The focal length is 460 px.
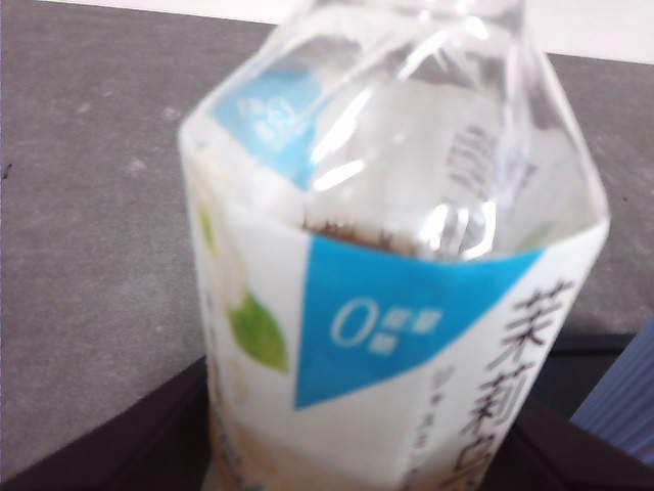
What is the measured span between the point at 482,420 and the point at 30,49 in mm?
485

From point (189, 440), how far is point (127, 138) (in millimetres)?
295

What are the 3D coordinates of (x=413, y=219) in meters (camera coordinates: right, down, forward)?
(0.032, -0.011, 0.186)

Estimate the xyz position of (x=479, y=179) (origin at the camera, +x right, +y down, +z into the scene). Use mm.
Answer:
(84, -39, 270)

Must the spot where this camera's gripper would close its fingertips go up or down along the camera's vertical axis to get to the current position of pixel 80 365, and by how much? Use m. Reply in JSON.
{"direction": "down", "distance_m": 0.025}

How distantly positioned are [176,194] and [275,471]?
0.833 feet

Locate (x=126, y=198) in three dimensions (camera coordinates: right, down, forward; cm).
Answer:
(-13.2, -3.0, 29.5)

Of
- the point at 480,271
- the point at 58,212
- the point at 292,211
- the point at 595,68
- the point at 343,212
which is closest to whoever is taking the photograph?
the point at 480,271

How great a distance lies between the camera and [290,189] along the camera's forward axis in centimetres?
15.8

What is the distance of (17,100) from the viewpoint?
352 mm

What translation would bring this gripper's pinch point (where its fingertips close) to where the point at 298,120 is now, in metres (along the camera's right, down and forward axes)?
(-0.017, -0.087, 0.089)

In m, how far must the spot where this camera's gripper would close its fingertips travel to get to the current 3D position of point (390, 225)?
0.073

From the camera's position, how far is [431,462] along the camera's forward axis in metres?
0.075

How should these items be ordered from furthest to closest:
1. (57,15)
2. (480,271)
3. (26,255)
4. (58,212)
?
1. (57,15)
2. (58,212)
3. (26,255)
4. (480,271)

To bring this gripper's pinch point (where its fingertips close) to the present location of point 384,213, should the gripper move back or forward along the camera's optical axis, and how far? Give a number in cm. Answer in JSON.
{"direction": "forward", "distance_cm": 7.7}

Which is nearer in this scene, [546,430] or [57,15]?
[546,430]

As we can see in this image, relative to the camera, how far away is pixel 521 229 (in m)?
0.240

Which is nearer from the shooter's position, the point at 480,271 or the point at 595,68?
the point at 480,271

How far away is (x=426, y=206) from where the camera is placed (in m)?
0.194

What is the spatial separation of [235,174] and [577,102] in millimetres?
476

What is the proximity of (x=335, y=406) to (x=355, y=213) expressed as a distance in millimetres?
150

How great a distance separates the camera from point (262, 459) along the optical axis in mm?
80

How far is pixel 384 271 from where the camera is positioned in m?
0.066

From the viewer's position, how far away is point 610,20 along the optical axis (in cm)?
53.5

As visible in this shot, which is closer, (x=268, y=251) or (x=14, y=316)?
(x=268, y=251)

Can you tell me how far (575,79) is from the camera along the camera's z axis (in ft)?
1.768

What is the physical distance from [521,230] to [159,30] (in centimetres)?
41.3
